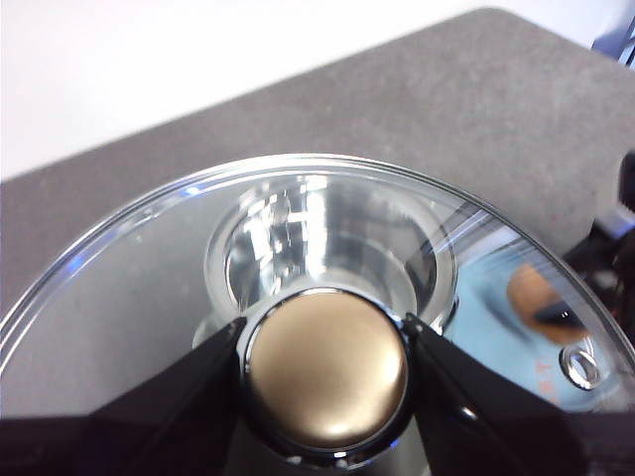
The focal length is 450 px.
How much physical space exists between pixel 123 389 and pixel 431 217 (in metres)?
0.132

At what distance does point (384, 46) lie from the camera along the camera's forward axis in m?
0.948

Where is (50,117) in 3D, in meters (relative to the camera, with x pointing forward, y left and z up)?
(0.687, 0.417, 0.184)

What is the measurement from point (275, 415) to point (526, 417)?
49mm

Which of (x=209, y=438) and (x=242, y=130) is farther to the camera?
(x=242, y=130)

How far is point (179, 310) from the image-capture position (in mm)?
170

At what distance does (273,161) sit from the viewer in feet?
0.599

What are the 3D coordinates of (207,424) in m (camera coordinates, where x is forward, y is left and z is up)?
(0.095, 0.025, -0.039)

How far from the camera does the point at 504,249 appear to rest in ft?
0.572

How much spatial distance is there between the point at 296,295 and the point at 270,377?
20 mm

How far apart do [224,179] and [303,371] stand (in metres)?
0.103

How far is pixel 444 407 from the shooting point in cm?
9.5

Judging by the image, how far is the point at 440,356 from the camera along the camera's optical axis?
10.1 cm

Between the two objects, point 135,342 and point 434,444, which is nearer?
point 434,444

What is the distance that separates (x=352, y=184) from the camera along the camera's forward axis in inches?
7.14

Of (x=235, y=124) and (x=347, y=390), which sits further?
(x=235, y=124)

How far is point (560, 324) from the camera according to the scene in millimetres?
166
